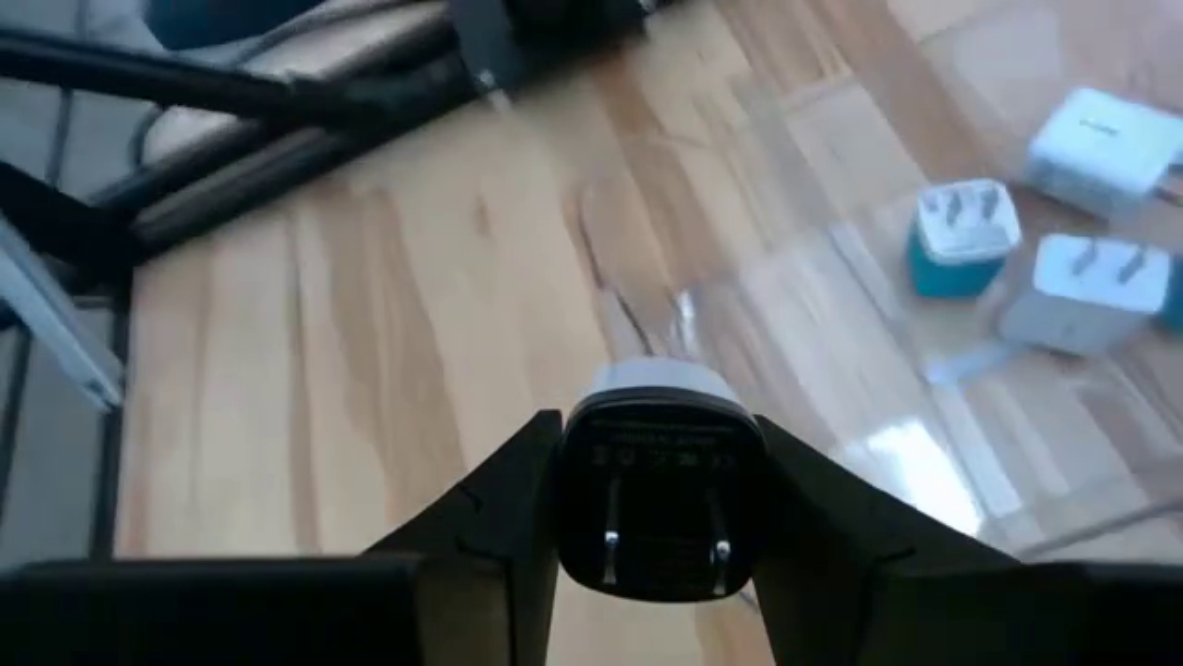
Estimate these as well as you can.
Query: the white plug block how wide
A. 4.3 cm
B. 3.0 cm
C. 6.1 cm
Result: B
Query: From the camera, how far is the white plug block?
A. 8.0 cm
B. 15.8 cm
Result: A
